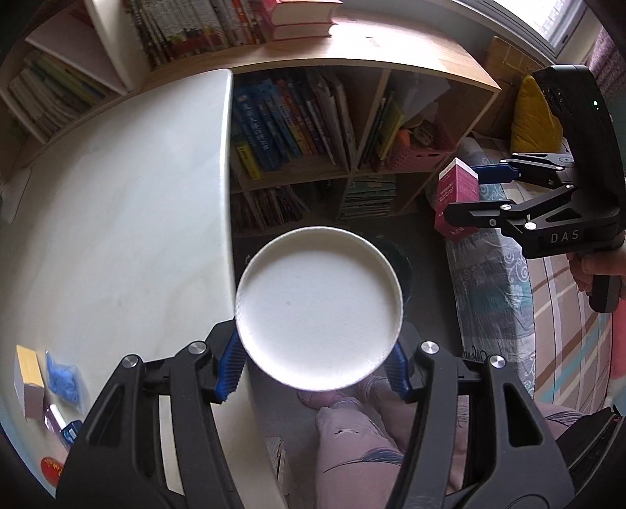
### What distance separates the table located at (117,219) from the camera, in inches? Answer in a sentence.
From where the picture was taken, the table located at (117,219) is about 6.9 inches away.

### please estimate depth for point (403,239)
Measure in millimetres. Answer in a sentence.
Looking through the camera, point (403,239) is about 1002 millimetres away.

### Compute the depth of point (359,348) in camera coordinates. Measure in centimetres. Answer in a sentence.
The estimated depth of point (359,348) from the camera is 6.6 centimetres.

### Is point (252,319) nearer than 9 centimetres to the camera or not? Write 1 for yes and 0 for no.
1

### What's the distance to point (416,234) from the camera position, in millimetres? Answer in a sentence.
In camera coordinates, point (416,234) has a depth of 1012 millimetres.

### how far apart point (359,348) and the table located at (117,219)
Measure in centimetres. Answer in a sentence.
From point (359,348) to the table located at (117,219) it is 23.9 centimetres.

